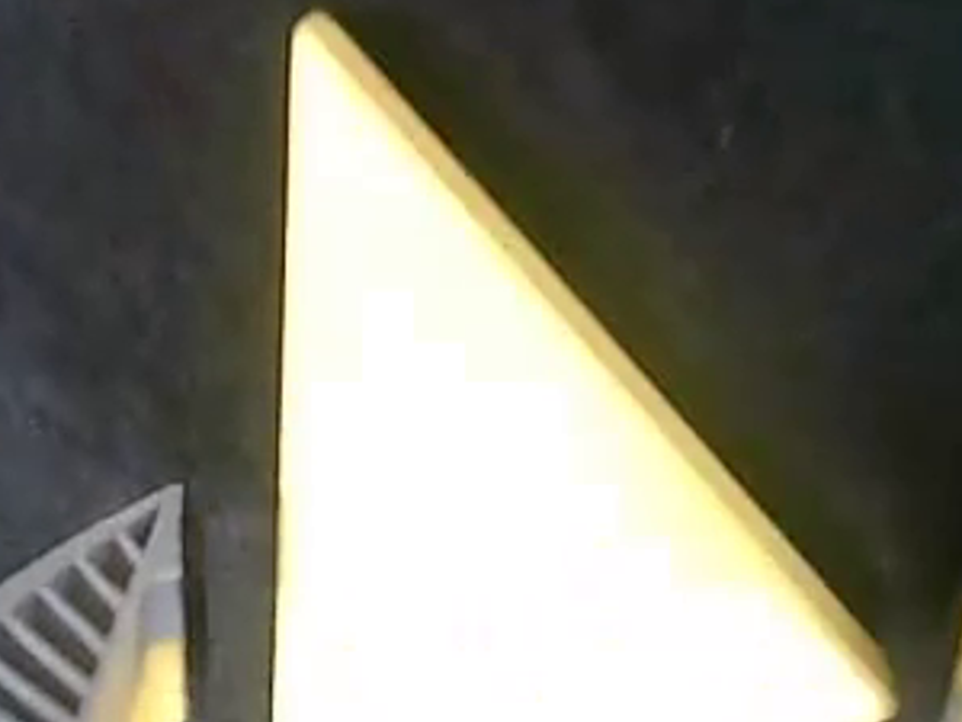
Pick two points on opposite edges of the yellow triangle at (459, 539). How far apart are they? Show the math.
Real size ≈ 3.9 cm
Opposite edges: (278, 535), (794, 549)
Size in the image = sqrt((794 - 278)^2 + (549 - 535)^2) = 516 px
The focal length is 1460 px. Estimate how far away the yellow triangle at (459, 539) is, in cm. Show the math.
Depth = focal length * real size / size in the image = 1460 * 3.9 / 516 = 11.0 cm
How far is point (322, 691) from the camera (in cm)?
12.0
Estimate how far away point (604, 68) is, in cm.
10.3
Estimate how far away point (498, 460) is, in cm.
11.0
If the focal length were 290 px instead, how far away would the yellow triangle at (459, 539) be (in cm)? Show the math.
Depth = focal length * real size / size in the image = 290 * 3.9 / 516 = 2.2 cm
